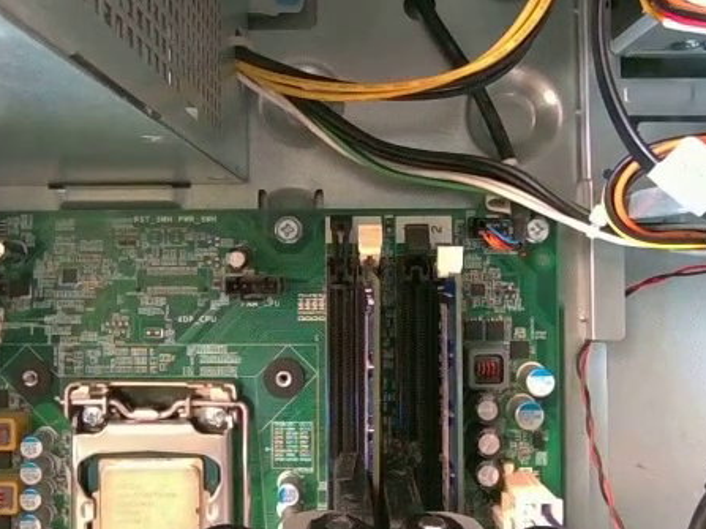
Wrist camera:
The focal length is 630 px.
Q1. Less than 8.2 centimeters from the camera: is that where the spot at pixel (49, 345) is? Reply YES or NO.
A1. NO

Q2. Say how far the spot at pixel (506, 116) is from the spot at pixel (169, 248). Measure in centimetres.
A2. 11.1

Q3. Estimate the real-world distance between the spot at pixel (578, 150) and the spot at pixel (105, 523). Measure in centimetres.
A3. 17.8

